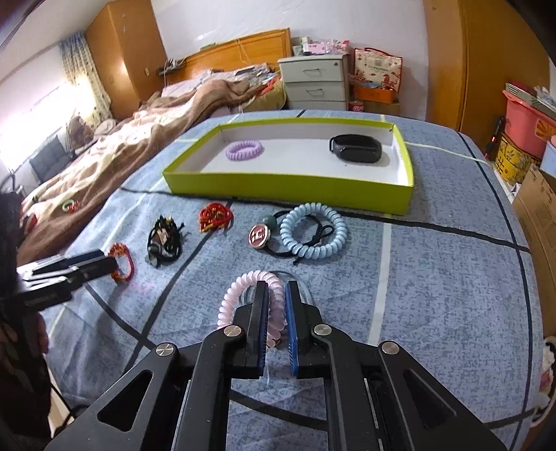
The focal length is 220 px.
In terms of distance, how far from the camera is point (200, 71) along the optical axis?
1625mm

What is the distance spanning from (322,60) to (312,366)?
4.508 ft

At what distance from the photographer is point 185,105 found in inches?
43.56

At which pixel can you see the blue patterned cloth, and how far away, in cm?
(435,278), 12.6 cm

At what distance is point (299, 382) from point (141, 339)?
0.121 metres

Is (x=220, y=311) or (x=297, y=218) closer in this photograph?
(x=220, y=311)

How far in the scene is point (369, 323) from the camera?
119mm

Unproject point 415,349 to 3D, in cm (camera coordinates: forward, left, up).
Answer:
(9.8, -8.5, -7.5)

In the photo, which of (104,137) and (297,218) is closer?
(297,218)

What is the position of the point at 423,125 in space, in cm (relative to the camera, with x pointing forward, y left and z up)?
(29.8, -25.9, 18.2)

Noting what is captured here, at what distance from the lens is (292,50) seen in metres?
1.281

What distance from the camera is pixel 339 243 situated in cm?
15.7

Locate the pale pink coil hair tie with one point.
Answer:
[240,297]

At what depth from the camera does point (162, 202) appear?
251mm

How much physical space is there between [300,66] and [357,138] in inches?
45.28

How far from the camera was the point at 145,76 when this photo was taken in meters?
1.542

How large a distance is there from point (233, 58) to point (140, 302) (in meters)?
1.999

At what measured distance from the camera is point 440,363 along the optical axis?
8.6 centimetres

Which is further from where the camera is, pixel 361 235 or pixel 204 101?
pixel 204 101

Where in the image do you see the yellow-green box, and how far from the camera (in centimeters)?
[286, 188], 19.4 centimeters
